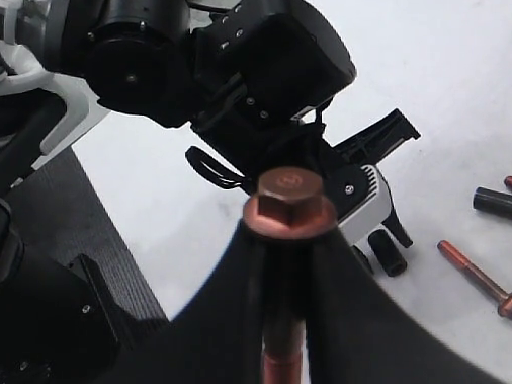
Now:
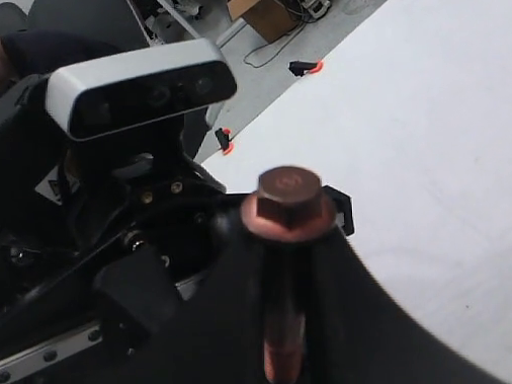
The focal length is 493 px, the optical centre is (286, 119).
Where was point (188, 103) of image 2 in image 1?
moved
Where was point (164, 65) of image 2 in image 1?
out of view
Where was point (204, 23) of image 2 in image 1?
hidden
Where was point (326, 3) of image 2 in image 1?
hidden
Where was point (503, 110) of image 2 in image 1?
[419, 28]
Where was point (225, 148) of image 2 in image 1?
hidden
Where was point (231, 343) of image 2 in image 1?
on the gripper
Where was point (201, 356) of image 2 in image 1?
on the gripper
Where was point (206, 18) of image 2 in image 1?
hidden
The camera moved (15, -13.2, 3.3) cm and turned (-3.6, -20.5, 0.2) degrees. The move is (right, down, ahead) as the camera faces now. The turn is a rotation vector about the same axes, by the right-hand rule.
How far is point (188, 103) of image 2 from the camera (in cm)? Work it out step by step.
In image 1: it moved, so can't triangulate
Depth ≈ 20.4 cm
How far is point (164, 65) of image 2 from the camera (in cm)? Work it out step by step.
In image 1: out of view, so can't triangulate
Depth ≈ 19.3 cm
